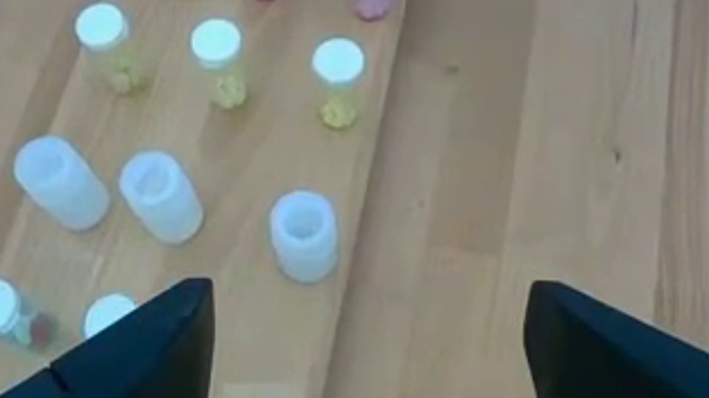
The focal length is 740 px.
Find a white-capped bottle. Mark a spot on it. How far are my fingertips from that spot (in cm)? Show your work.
Where the fingertips would meet: at (371, 324), depth ≈ 11.0 cm
White-capped bottle: at (57, 177), depth ≈ 37.1 cm
Ahead = object depth − fingertip depth = 37.1 − 11.0 = 26.1 cm
Right of the fingertips ≈ -13.5 cm
Down from the fingertips ≈ -2.9 cm
Distance = √(ahead² + right² + down²) = √(26.1² + (-13.5)² + (-2.9)²) = 29.5 cm
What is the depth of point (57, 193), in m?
0.377
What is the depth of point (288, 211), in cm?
35.6
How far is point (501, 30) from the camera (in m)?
0.513
